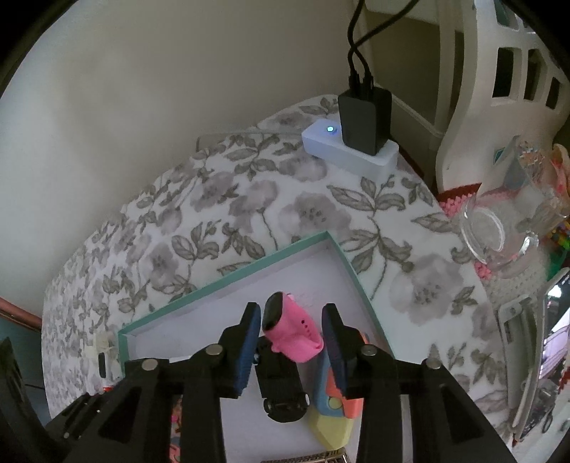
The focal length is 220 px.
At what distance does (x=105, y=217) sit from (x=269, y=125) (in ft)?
1.514

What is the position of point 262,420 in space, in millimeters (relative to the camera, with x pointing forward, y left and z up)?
(155, 23, -153)

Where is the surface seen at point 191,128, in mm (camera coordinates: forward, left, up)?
(337, 182, 231)

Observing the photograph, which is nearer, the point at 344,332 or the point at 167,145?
the point at 344,332

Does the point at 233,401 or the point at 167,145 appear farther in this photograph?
the point at 167,145

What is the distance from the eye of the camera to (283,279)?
0.205 meters

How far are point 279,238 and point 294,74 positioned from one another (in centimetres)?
31.3

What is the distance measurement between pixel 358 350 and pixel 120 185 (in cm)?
53.4

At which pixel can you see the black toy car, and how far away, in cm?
(281, 385), 14.4 cm

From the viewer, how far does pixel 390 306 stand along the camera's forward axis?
17.0 cm

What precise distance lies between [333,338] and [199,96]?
41.0cm

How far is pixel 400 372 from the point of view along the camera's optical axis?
0.220 ft

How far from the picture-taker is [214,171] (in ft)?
1.016

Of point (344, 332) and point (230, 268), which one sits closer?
point (344, 332)

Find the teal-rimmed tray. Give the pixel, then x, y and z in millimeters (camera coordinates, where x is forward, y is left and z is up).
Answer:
[228,276], at (193, 54, -23)

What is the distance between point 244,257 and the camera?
0.762 feet

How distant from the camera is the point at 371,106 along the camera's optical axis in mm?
149

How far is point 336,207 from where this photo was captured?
8.78 inches

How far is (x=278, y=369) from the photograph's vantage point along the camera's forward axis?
0.147m
